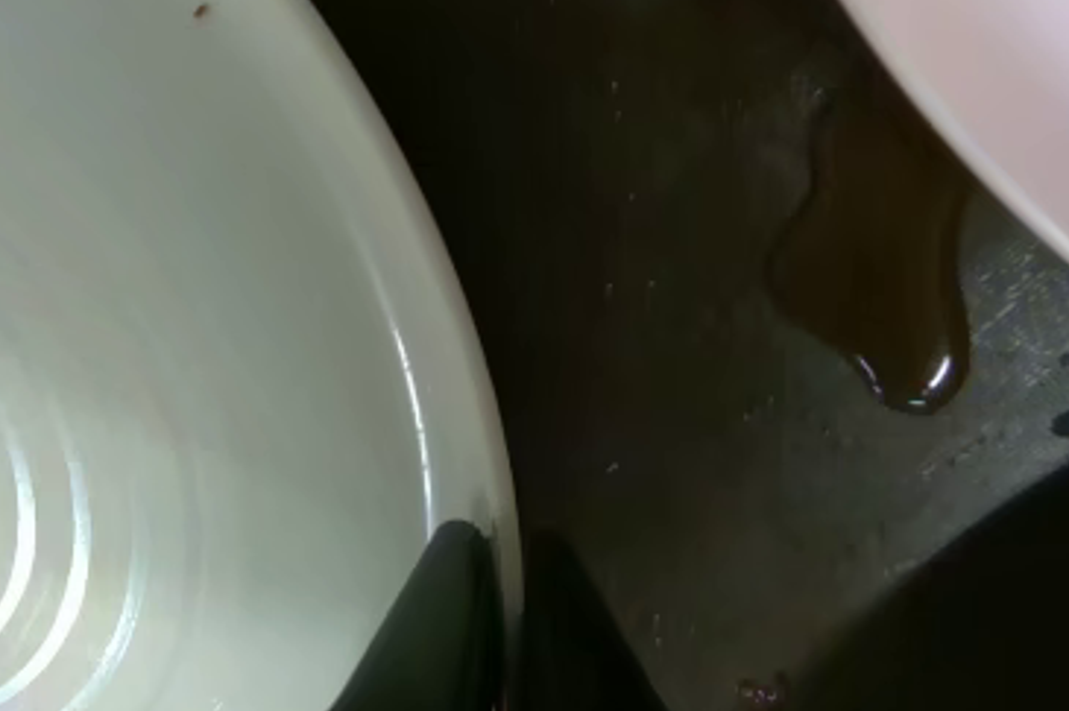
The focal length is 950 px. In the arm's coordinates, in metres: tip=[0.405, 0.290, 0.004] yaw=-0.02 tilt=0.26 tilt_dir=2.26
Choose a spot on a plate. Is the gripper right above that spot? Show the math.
Plate: at (24, 340)
Going straight down, the gripper lands at: (515, 522)
Offset right in the image ≈ -0.058 m
Offset up in the image ≈ 0.016 m
Image right, in the arm's axes = (cos(yaw), sin(yaw)) = (cos(-0.02), sin(-0.02)) = (1.000, -0.020)
Image up, in the arm's axes = (-sin(yaw), cos(yaw)) = (0.020, 1.000)
Move = offset right × image right + offset up × image up = -0.058 × (1.000, -0.020) + 0.016 × (0.020, 1.000) = (-0.058, 0.017) m
New position = tip + move = (0.405, 0.290) + (-0.058, 0.017) = (0.347, 0.307) m
Length of the move = √((-0.058)² + 0.017²) = 0.060 m
Lined up (within 0.02 m)? 0.060 ≥ 0.02, so no
